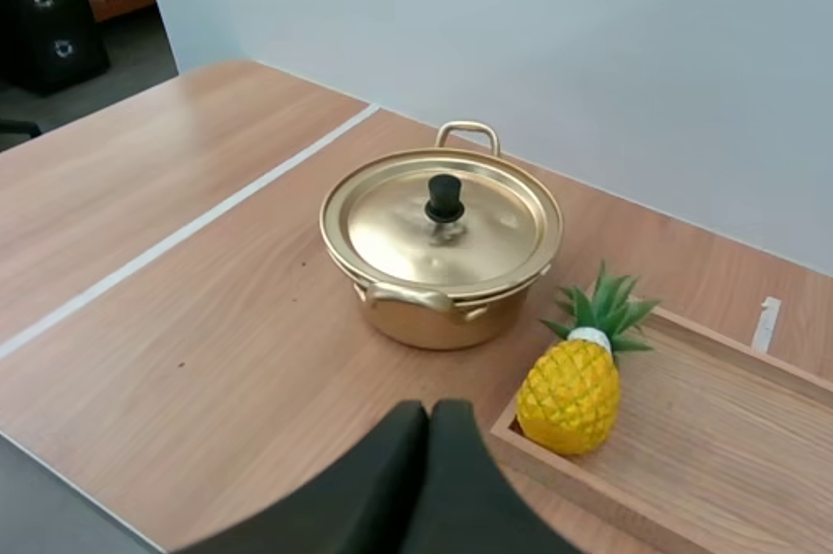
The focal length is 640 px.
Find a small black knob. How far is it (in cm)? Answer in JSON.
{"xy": [446, 199], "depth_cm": 43.2}
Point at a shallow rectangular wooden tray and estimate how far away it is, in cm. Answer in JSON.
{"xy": [763, 471], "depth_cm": 39.1}
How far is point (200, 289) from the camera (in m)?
0.478
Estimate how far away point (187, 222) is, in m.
0.533
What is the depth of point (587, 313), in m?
0.404
